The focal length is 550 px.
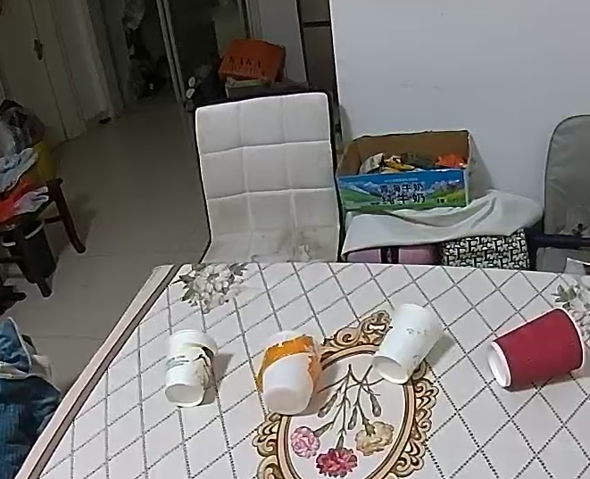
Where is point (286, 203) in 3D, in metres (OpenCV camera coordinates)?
(-0.028, -0.106, 1.636)

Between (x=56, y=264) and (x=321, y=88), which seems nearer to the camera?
(x=56, y=264)

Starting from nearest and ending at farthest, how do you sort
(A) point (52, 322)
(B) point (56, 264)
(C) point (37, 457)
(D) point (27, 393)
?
(C) point (37, 457), (D) point (27, 393), (A) point (52, 322), (B) point (56, 264)

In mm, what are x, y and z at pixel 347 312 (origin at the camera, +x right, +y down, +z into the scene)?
(82, 114, 850)

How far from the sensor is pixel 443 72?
1468 mm

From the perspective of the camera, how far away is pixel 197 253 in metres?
2.573

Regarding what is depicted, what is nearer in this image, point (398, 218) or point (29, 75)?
point (398, 218)

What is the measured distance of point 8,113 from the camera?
3.712 m

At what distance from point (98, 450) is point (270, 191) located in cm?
104.9

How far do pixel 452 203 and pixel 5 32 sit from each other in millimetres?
4344

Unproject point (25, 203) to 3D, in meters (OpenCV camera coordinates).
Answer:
(-1.284, -0.244, 2.418)

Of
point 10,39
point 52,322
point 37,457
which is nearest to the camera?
point 37,457

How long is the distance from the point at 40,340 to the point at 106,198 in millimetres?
1345

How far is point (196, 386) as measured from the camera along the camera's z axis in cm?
71.7

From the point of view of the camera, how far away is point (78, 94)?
4854 millimetres

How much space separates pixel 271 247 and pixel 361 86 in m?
0.543

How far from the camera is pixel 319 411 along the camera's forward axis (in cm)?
68.5

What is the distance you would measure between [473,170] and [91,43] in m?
4.203

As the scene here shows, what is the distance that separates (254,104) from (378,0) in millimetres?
448

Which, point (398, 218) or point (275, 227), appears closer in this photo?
point (398, 218)

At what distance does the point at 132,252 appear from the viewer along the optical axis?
8.927 feet

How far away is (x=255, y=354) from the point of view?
0.804 meters

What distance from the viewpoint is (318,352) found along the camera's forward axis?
713mm
